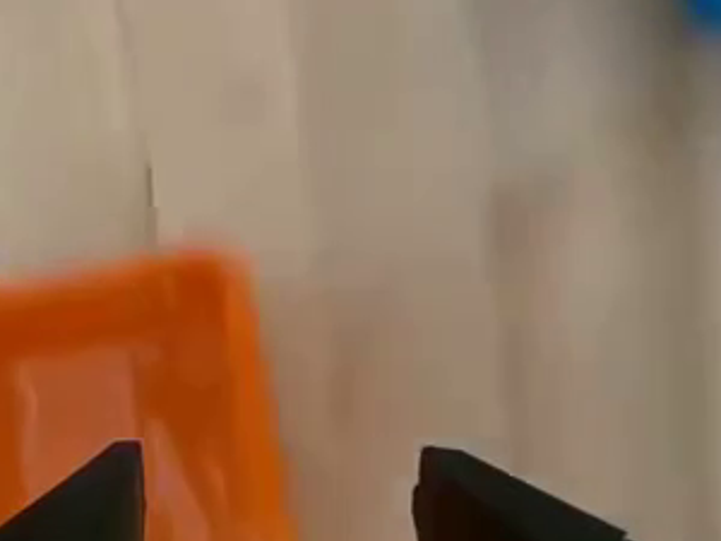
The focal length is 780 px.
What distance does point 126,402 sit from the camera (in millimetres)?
213

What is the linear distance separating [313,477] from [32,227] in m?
0.11

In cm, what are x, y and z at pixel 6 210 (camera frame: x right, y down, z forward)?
(-10.6, -1.9, 22.1)

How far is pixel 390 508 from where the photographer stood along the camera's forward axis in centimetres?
20.9

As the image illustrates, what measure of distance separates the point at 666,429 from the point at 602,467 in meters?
0.02

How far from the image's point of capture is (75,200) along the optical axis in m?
0.22

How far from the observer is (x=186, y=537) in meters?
0.21

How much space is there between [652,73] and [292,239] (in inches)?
3.76

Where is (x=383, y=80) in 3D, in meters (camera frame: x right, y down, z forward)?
(0.005, -0.049, 0.212)

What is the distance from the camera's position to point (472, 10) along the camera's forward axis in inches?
8.29

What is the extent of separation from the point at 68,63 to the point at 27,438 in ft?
0.36

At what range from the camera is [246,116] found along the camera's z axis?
21.5 cm

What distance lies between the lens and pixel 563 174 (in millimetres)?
207

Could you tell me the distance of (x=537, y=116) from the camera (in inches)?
8.20

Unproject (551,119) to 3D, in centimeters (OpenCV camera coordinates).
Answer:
(4.6, -3.7, 20.8)

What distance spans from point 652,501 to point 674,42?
11.1 cm

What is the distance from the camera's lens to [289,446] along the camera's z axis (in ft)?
0.69

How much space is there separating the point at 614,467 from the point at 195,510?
110mm
